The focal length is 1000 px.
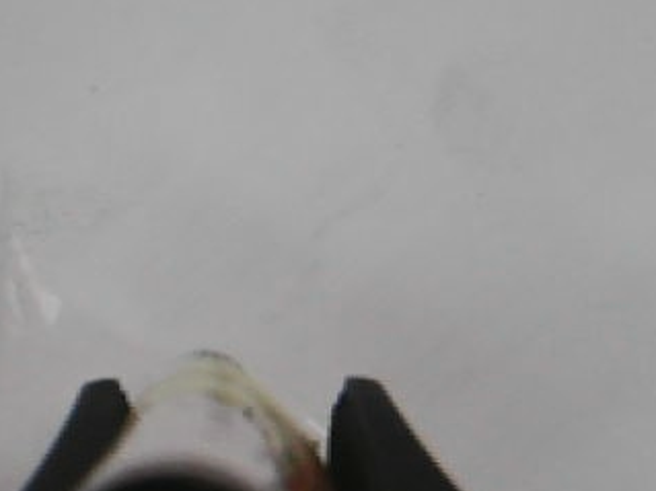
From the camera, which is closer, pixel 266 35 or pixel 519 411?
pixel 519 411

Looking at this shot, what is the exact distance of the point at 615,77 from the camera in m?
0.19

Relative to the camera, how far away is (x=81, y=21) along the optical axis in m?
0.21

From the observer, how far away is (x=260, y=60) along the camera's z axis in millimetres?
200

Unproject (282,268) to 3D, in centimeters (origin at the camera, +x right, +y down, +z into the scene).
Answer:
(-0.8, 0.4, 18.9)

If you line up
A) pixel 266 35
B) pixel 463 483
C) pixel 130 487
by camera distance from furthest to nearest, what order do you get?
1. pixel 266 35
2. pixel 463 483
3. pixel 130 487

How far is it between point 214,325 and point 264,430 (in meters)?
0.09

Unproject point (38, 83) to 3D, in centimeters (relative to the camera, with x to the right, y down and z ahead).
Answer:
(-6.2, -3.5, 20.8)

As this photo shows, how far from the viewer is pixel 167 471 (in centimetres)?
9.2

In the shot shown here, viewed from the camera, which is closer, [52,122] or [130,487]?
[130,487]

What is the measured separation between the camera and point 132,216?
0.20 m

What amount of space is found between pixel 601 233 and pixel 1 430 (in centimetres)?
11.6

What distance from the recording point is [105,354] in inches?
7.51

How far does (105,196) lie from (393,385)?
0.223ft

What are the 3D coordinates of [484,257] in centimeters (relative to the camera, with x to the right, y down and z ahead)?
(2.7, 0.2, 18.3)

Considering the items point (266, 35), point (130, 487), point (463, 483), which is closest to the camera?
point (130, 487)

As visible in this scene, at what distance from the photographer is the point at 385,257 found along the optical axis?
0.610ft

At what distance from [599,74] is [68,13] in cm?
10.9

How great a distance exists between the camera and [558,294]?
0.18m

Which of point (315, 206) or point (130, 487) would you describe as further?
point (315, 206)

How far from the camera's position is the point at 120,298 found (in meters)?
0.19

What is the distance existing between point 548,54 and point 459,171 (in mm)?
27
